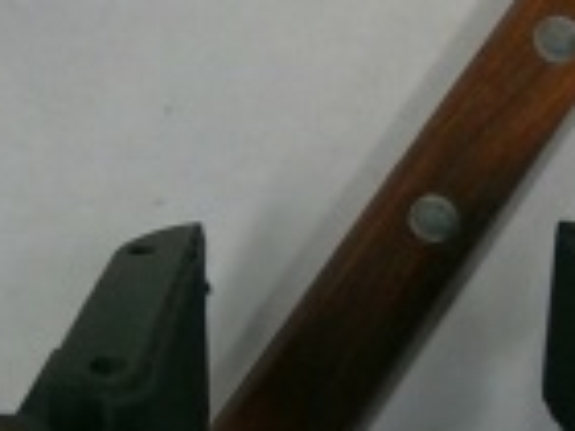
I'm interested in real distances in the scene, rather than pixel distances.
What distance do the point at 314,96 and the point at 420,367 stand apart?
39mm

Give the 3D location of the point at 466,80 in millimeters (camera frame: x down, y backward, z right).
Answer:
(-17, -113, 23)

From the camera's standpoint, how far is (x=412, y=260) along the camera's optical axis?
4.44 inches

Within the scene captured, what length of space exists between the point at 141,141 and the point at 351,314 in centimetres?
3.7

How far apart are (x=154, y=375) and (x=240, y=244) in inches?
1.99

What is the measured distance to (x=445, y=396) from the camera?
11.9 centimetres

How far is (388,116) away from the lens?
0.392ft

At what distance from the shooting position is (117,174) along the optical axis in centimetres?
12.2

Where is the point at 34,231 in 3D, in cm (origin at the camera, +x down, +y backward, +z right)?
(0.2, -12.2, -3.4)

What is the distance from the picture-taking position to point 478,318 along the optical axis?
0.119 meters

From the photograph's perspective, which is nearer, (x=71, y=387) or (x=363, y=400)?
(x=71, y=387)

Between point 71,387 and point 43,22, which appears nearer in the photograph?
point 71,387

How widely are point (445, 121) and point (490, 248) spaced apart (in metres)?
0.019

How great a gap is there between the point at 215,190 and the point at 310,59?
22 mm

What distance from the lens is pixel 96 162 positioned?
0.122 m

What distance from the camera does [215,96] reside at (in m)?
0.121

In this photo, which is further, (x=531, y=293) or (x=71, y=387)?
(x=531, y=293)

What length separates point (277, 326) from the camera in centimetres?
12.0

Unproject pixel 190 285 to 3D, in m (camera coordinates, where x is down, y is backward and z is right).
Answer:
(0.007, -0.089, -0.010)

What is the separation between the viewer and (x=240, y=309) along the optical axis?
12.1 cm

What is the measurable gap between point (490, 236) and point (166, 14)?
0.053m
